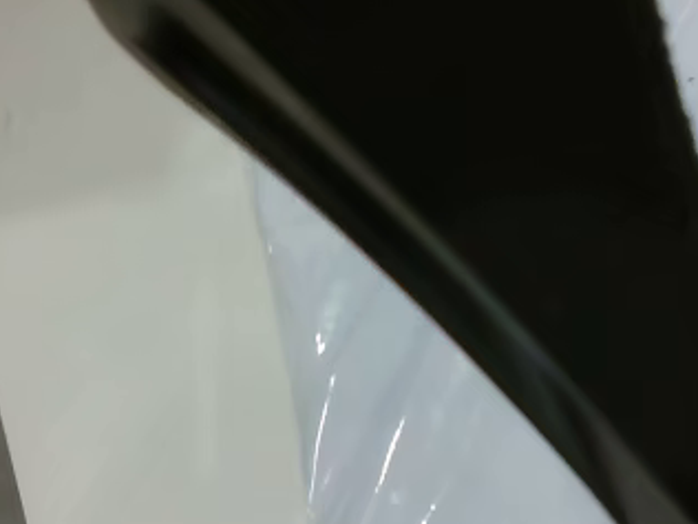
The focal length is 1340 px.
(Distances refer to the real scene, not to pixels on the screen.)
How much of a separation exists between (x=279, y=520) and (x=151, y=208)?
10.8cm

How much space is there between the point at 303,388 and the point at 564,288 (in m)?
0.271

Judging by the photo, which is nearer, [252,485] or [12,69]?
[252,485]

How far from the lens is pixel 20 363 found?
1.353ft

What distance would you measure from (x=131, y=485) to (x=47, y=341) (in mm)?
62

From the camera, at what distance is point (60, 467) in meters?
0.390

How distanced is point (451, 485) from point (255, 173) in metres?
0.112

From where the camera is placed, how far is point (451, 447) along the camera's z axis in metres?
0.310

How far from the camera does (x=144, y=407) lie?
1.231 ft

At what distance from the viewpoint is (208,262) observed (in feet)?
1.231

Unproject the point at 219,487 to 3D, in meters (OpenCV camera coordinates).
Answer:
(-0.034, 0.059, 0.350)

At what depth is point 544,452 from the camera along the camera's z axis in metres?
0.295

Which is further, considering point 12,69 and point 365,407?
point 12,69

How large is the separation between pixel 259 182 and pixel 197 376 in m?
0.056

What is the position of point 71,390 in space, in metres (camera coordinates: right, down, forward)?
(-0.082, 0.038, 0.395)

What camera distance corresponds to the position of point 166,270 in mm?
384

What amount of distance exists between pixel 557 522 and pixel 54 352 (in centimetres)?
18.0

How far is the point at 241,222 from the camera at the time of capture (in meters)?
0.371

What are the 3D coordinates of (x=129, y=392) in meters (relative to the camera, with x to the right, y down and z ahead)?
(-0.063, 0.037, 0.381)

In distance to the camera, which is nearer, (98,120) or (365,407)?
(365,407)

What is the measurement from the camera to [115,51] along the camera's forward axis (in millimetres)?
424
